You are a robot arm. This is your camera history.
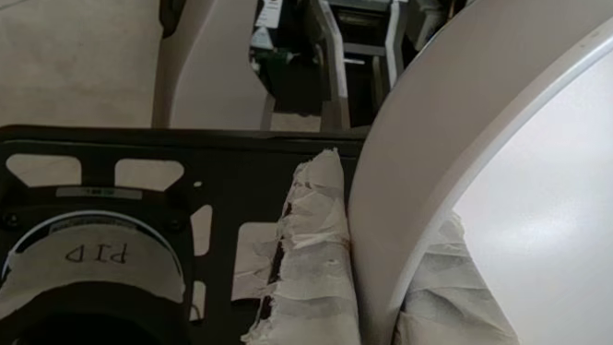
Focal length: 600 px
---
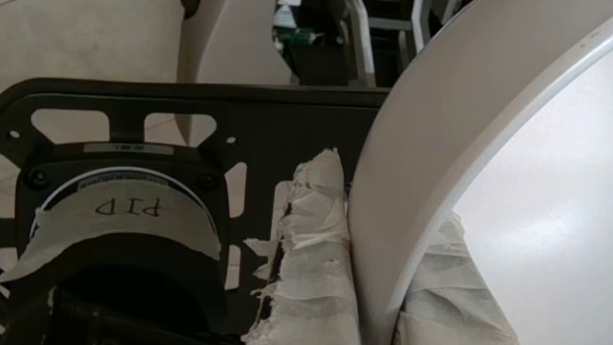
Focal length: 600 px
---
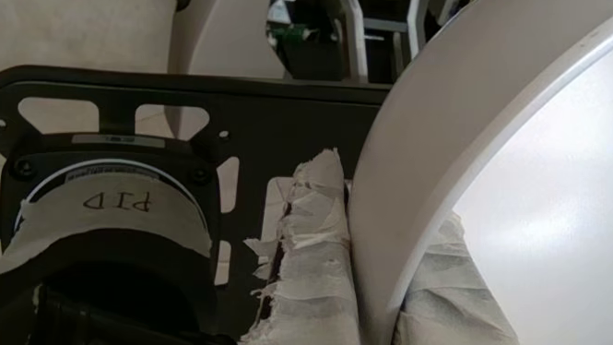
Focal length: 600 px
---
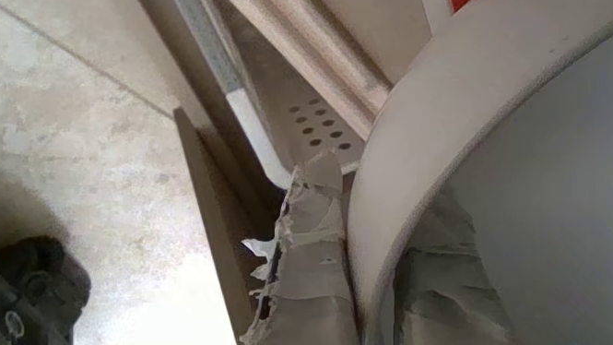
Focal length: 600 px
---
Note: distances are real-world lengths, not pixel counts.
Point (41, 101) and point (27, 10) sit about 9 centimeters from each other.
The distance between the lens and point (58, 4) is 54 centimeters.
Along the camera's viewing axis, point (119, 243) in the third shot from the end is 22 centimeters out.
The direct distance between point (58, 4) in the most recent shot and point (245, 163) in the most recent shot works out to 22 centimeters.
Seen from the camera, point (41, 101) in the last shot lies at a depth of 58 centimeters.
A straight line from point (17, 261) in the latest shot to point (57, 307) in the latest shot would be 8 centimeters long.
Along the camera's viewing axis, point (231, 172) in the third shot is 31 centimeters out.
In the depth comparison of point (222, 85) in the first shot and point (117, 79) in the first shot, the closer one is point (222, 85) in the first shot.
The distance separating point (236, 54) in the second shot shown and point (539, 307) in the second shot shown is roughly 74 centimeters.
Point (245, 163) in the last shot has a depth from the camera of 54 centimeters.
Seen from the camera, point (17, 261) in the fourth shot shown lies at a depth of 57 centimeters.
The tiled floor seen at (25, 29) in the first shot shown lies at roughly 104 centimeters from the camera.
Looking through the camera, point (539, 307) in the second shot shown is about 20 centimeters away.
